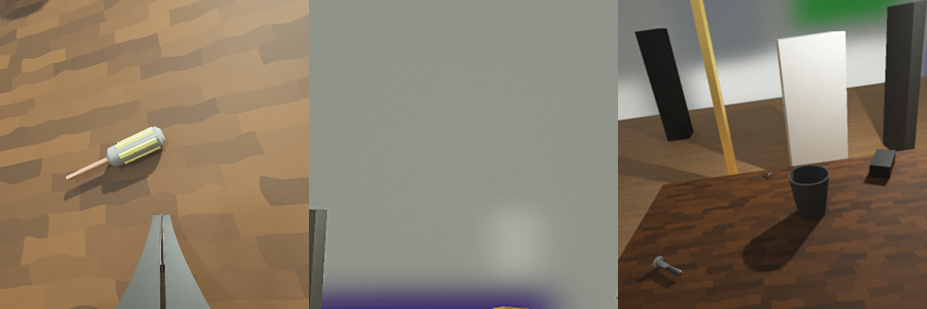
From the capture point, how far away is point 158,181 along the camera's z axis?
0.469 ft

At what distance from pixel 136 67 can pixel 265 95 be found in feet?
0.34

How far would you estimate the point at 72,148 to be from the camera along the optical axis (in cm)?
17.0

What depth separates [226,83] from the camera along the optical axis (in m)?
0.15

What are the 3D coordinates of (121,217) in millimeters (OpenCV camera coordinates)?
(-23, 45, 143)

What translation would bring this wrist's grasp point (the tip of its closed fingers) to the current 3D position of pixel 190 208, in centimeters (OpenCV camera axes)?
(1.9, -0.4, 0.7)

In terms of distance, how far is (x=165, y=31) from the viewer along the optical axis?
0.577ft

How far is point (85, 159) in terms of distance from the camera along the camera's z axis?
16.4 cm

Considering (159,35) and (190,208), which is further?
(159,35)

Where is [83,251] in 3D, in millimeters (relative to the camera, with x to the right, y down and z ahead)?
(-50, 69, 144)

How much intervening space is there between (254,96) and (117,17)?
15.0cm

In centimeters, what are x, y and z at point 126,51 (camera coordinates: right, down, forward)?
(-2.5, -9.2, 18.2)

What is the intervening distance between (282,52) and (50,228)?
0.21m

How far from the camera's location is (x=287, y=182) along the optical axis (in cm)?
12.1

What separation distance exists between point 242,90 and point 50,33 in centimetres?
20.3

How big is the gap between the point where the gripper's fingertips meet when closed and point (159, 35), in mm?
153

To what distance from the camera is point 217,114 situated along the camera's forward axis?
14.4cm

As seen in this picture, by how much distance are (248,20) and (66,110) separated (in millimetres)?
168

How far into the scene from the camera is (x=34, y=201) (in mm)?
166

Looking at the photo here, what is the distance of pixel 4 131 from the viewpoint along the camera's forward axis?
19.6 cm

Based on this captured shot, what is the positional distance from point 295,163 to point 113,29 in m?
0.19
